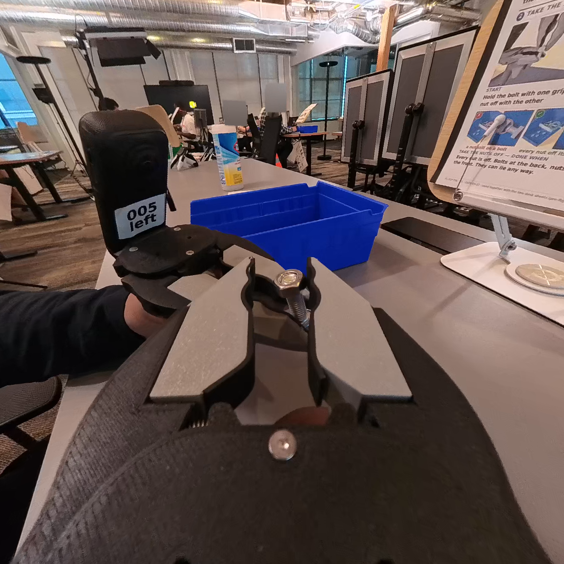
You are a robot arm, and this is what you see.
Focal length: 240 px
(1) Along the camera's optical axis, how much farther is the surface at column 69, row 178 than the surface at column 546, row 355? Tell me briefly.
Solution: I'd say 469.3 cm.
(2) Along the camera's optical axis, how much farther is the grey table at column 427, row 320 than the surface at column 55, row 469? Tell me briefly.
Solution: I'd say 11.2 cm.
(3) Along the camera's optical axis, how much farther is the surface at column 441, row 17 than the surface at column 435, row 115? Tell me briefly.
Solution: I'd say 401.0 cm.
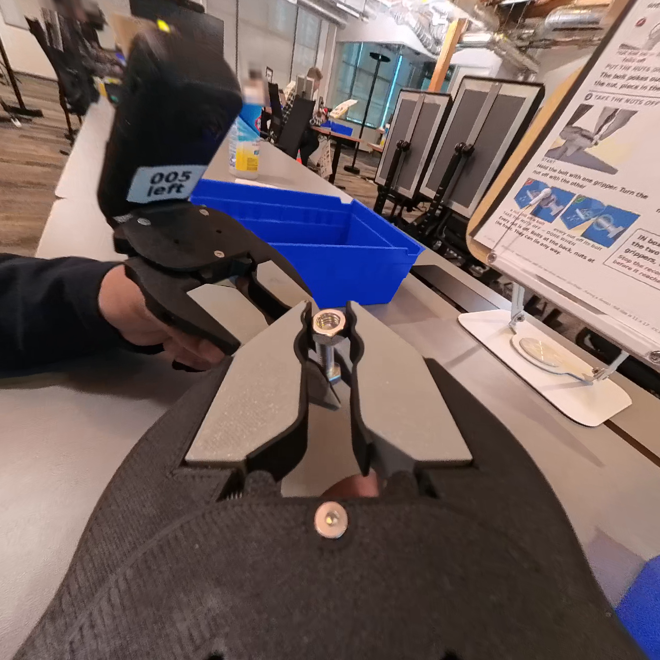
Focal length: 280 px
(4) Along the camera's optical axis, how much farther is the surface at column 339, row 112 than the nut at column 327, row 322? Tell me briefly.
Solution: I'd say 406.7 cm.
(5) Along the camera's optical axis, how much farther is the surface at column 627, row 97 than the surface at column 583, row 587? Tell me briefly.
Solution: I'd say 23.6 cm.
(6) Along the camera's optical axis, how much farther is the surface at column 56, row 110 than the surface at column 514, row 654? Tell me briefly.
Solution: I'd say 382.3 cm.
